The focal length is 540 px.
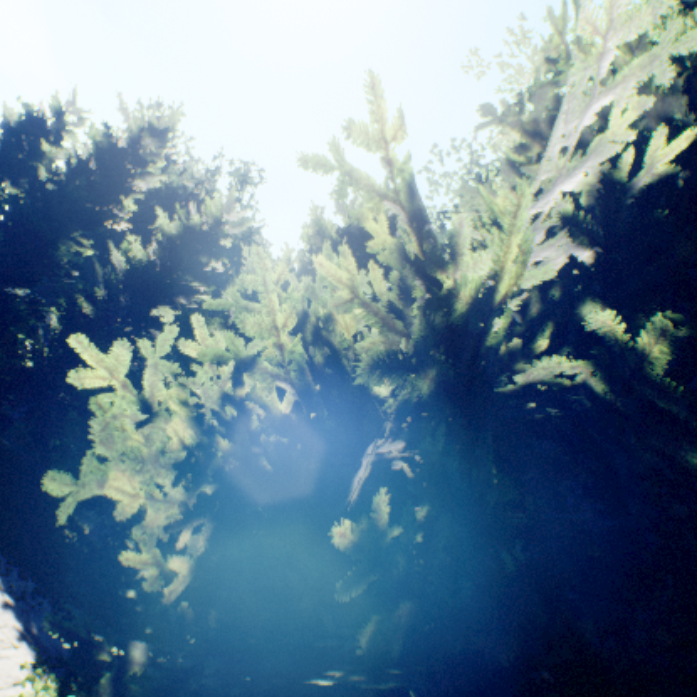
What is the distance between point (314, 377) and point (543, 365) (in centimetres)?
435

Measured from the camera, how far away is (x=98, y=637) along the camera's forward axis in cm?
427

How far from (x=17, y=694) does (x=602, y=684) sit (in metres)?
6.82

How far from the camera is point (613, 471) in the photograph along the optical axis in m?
5.39

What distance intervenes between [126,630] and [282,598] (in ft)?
26.1

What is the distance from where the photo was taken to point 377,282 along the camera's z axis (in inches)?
236

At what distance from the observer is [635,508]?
6.29 meters

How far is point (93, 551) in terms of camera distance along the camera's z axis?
14058 millimetres

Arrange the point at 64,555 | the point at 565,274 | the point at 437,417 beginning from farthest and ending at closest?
the point at 64,555 > the point at 565,274 > the point at 437,417

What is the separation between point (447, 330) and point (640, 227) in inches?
85.6

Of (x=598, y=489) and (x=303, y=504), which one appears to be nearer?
(x=303, y=504)

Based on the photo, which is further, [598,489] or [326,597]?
[598,489]

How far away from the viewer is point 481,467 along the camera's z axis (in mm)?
4088

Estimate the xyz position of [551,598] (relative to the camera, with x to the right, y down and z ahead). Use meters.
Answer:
(1.32, 1.66, 3.81)

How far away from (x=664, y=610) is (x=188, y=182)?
43760mm

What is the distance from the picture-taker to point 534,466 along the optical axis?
596 centimetres

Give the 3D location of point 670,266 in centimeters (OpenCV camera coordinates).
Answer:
(268, -70, 491)

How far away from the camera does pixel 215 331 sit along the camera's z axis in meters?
17.2

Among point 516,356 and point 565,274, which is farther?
point 565,274

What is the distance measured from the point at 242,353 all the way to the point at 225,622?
10.7ft

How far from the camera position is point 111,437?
5.12 m

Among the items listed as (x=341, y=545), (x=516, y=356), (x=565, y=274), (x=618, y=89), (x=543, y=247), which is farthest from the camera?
(x=565, y=274)

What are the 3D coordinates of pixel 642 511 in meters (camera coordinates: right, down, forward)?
(2.64, 1.49, 5.33)
